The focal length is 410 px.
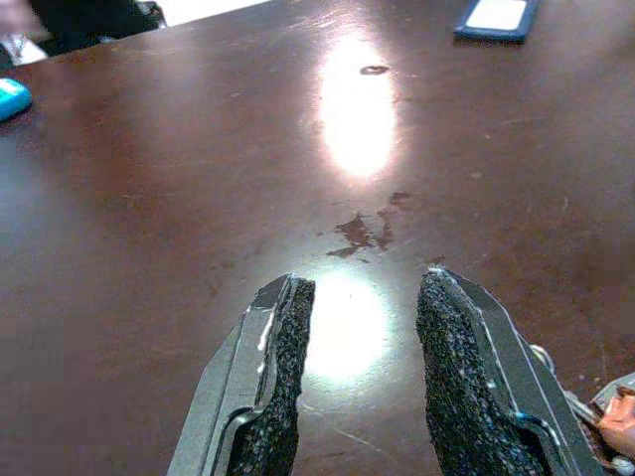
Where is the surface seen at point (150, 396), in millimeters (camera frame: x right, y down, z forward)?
(-74, 71, 180)

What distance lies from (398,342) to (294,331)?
0.359 ft

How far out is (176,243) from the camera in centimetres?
24.6

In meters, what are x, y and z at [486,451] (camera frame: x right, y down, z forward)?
(0.027, 0.035, 0.065)

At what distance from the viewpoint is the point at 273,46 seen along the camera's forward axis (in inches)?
17.24

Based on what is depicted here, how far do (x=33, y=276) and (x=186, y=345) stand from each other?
0.401 feet

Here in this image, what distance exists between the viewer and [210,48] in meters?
0.459

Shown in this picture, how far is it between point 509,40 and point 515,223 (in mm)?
222

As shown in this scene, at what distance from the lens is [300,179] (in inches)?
10.71

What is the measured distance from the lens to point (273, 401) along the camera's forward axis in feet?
0.231

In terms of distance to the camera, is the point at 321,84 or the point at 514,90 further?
the point at 321,84

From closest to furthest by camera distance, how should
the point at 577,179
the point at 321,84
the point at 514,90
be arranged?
the point at 577,179 < the point at 514,90 < the point at 321,84

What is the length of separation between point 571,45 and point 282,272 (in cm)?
31.6

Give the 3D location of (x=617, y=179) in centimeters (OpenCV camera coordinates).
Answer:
(17.5, -3.4, 23.3)

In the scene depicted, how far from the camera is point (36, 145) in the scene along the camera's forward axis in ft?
1.188

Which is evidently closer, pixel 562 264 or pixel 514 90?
pixel 562 264

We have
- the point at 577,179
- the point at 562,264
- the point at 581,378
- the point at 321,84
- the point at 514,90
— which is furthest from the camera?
the point at 321,84

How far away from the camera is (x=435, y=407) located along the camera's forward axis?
0.091m

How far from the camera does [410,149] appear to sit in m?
0.277

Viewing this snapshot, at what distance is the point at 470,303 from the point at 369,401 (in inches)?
3.98

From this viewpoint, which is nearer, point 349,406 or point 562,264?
point 349,406

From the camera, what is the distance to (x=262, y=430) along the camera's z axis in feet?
0.220

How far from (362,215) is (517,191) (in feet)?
0.302
